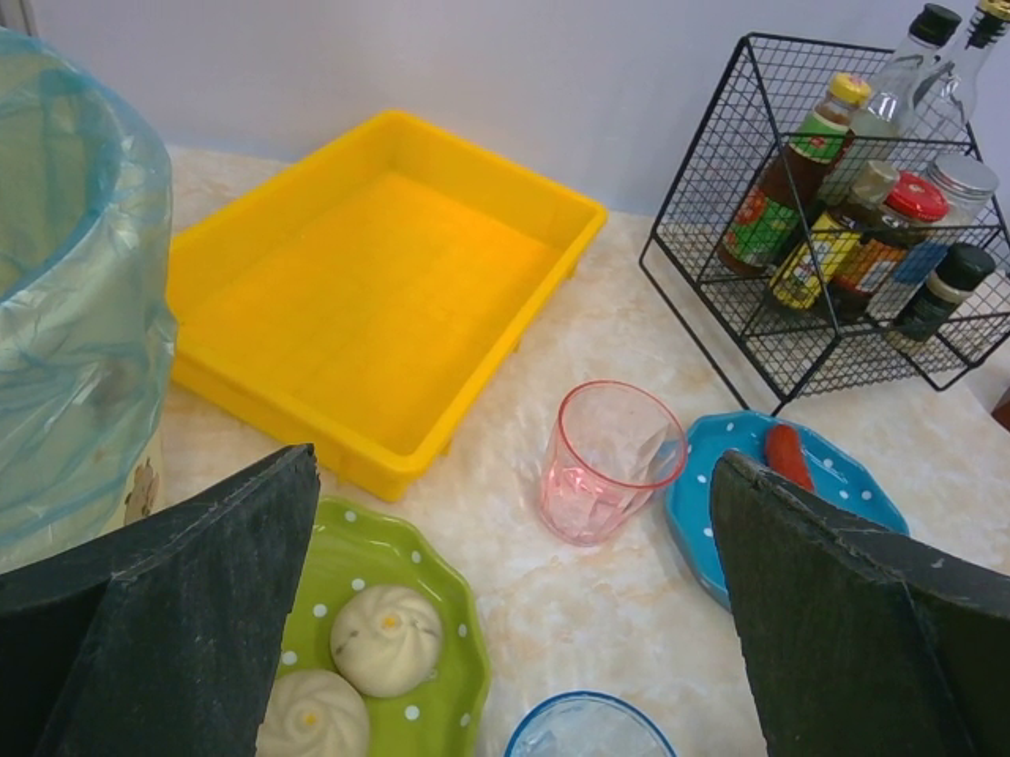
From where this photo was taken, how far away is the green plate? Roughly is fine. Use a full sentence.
The picture puts the green plate at a depth of 41 centimeters.

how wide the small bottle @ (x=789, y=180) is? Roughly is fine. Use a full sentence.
The real-world width of the small bottle @ (x=789, y=180) is close to 5 centimeters.

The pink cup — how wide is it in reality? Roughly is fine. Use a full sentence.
The width across the pink cup works out to 11 centimeters.

